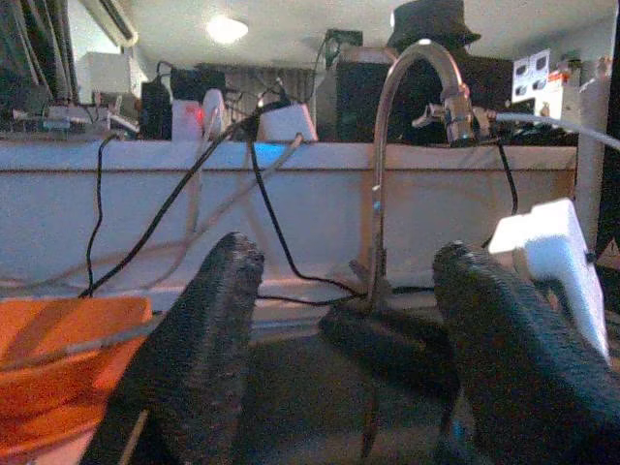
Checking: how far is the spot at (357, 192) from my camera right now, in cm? It's roughly 56.6 cm from the lens.
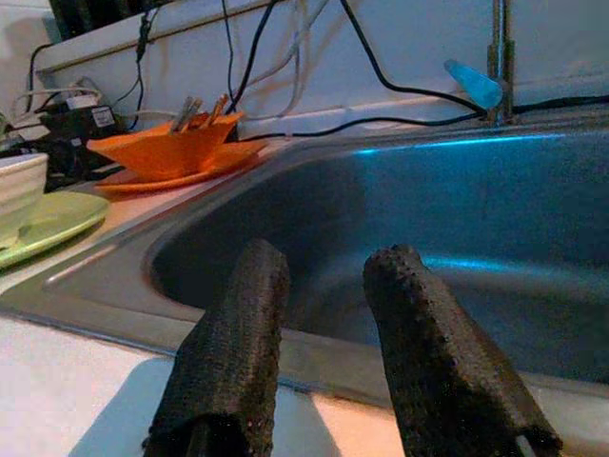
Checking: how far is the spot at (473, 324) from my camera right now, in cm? It's roughly 7.1 cm from the lens.
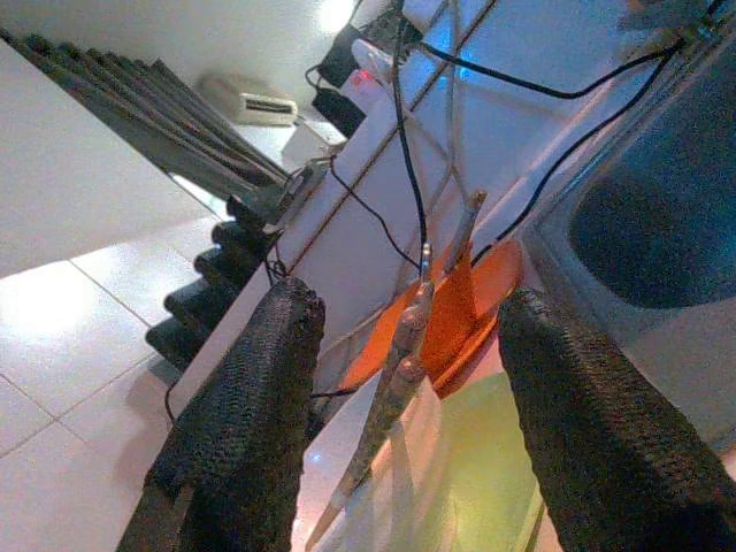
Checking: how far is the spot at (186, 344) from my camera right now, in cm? It's roughly 83.0 cm from the lens.
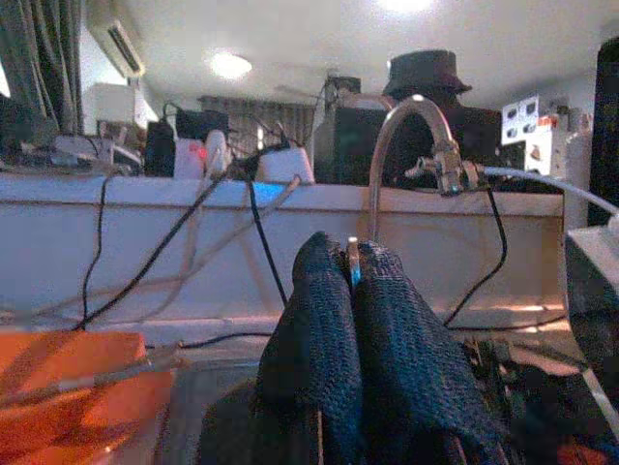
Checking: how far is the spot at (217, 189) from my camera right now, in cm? It's roughly 52.0 cm from the lens.
